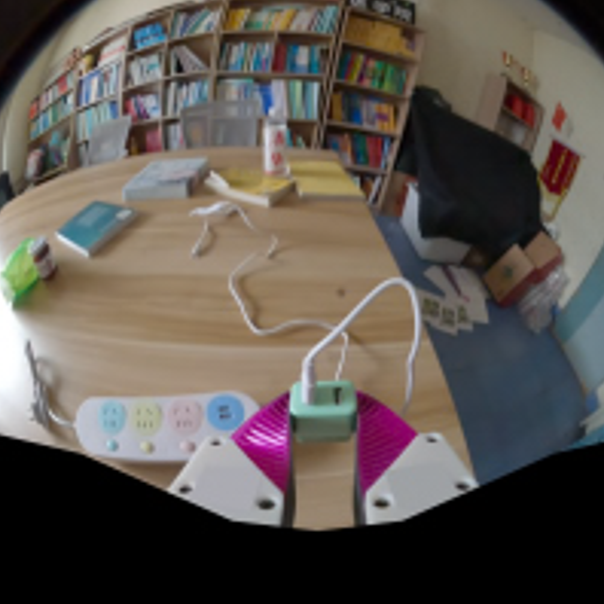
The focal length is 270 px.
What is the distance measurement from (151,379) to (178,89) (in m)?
2.022

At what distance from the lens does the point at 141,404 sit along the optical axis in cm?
22.8

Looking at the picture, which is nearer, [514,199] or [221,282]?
[221,282]

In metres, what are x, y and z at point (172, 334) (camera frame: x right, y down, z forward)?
(-0.178, 0.045, 0.333)

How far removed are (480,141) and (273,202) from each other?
6.225 feet

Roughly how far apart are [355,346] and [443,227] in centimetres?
153.7

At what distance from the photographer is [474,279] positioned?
169.4 centimetres

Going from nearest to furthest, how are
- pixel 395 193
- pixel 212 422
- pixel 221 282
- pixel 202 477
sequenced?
pixel 202 477 → pixel 212 422 → pixel 221 282 → pixel 395 193

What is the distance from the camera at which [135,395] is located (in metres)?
0.266

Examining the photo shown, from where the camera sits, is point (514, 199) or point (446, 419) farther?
point (514, 199)

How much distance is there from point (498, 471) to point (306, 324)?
1.298 metres

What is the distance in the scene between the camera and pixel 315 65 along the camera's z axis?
4.212 ft

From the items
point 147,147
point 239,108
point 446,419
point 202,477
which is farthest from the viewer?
point 147,147

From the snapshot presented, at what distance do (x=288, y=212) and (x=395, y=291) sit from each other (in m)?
0.298

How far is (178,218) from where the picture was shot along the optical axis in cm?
52.0

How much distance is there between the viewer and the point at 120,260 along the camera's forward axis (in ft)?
1.358

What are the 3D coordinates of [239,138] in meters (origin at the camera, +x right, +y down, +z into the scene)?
(-0.373, -0.923, 1.289)

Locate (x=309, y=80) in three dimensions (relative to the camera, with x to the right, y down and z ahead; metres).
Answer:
(0.025, -1.528, 1.371)

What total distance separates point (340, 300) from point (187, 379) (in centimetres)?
24.9

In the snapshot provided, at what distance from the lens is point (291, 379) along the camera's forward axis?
313mm

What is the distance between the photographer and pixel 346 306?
0.401 meters

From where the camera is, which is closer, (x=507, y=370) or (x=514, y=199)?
(x=507, y=370)

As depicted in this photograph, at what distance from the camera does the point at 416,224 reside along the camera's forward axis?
1815 millimetres
